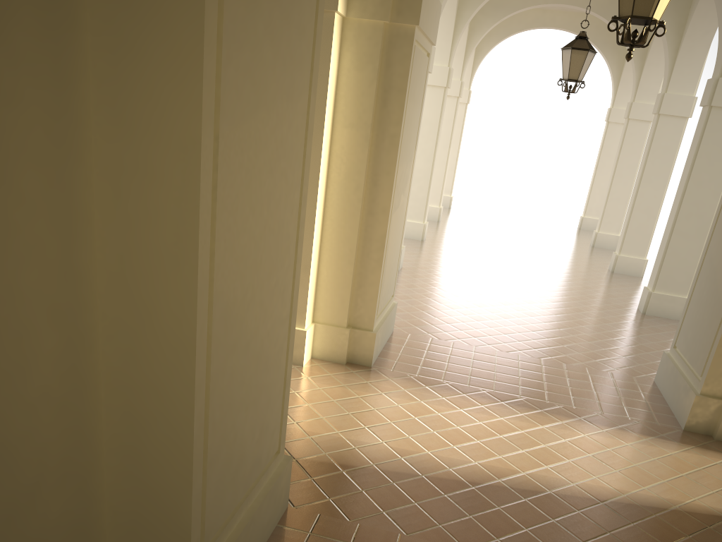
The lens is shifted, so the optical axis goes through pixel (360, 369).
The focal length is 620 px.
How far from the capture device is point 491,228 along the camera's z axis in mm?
19288

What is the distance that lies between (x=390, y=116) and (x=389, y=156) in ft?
1.26

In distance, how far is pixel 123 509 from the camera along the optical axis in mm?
2982

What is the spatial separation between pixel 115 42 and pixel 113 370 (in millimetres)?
1293

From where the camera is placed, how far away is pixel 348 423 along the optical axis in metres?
5.87

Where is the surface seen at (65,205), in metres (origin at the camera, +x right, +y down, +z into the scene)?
(-1.10, -0.61, 2.30)

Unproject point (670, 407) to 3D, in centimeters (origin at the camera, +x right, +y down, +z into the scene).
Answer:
(364, 45, 726)

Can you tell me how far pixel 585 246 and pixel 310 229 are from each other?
546 inches

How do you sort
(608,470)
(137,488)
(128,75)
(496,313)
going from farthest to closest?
(496,313) → (608,470) → (137,488) → (128,75)

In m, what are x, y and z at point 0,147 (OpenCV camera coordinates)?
(-1.14, -0.70, 1.95)

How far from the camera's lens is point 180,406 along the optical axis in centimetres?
270

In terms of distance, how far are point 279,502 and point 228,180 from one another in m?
2.41

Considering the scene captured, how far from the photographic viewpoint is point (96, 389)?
2729mm

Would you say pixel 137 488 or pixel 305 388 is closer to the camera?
pixel 137 488

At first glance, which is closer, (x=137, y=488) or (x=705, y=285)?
(x=137, y=488)

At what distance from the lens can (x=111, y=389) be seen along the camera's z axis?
2754mm

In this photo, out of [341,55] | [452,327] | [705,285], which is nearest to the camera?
[341,55]

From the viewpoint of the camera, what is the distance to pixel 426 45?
22.4 feet

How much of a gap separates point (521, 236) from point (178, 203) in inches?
686

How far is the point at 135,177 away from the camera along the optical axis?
238 cm

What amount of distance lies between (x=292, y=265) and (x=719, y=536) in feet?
13.1

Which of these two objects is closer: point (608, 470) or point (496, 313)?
point (608, 470)

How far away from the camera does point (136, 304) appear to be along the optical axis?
2.57 metres
